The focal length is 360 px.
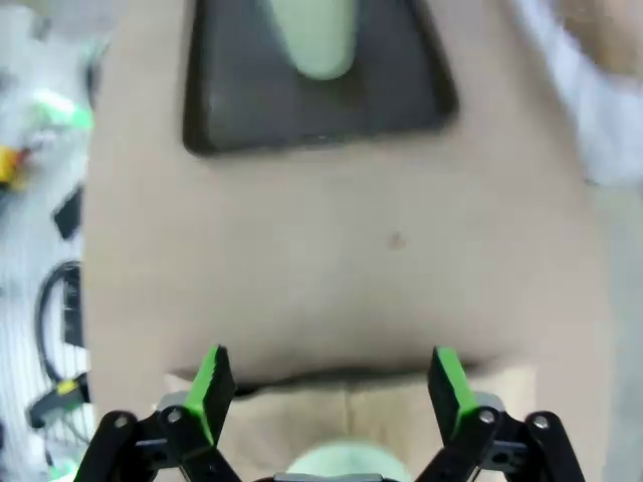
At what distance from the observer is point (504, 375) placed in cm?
30.6

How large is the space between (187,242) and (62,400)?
0.389 meters

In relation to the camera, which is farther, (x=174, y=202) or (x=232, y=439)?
(x=174, y=202)

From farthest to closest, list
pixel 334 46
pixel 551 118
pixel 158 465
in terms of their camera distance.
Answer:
pixel 551 118 → pixel 334 46 → pixel 158 465

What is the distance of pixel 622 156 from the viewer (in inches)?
12.94

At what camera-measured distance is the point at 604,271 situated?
315mm

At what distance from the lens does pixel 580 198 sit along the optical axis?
1.075ft

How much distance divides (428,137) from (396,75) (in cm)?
8.0

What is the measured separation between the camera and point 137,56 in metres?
0.400

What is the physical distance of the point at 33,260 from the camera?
1.724ft

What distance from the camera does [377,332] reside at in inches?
12.94

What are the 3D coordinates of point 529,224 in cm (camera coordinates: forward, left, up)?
(32.9, -21.0, 2.6)

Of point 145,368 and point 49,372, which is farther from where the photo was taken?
point 49,372

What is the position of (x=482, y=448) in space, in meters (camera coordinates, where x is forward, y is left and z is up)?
(0.077, -0.041, -0.051)

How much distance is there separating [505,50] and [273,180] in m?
0.322

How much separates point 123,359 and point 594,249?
20.84 inches

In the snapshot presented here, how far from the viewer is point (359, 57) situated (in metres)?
0.367

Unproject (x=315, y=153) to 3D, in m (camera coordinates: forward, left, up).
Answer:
(0.357, 0.007, 0.097)

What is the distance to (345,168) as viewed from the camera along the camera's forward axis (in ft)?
1.155

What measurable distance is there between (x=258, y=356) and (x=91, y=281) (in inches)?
8.55

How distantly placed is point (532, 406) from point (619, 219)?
0.234 meters

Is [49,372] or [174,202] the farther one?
[49,372]

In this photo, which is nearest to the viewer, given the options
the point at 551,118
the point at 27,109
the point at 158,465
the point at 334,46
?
the point at 158,465
